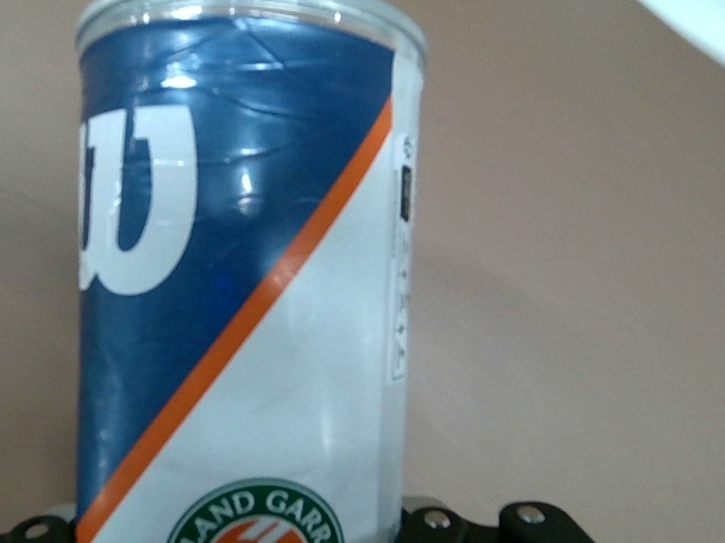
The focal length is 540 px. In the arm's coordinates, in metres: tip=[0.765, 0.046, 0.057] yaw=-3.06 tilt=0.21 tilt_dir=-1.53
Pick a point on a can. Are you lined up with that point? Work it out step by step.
Can: at (250, 108)
Where the gripper would land: (254, 464)
Offset right in the image ≈ 0.004 m
Offset up in the image ≈ 0.078 m
Image right, in the arm's axes = (cos(yaw), sin(yaw)) = (cos(-3.06), sin(-3.06)) = (-0.997, -0.082)
Image up, in the arm's axes = (-sin(yaw), cos(yaw)) = (0.082, -0.997)
Move = offset right × image right + offset up × image up = 0.004 × (-0.997, -0.082) + 0.078 × (0.082, -0.997) = (0.002, -0.078) m
New position = tip + move = (0.765, 0.046) + (0.002, -0.078) = (0.767, -0.032) m
Length of the move = √(0.002² + (-0.078)²) = 0.078 m
Lined up (within 0.02 m)? 0.078 ≥ 0.02, so no
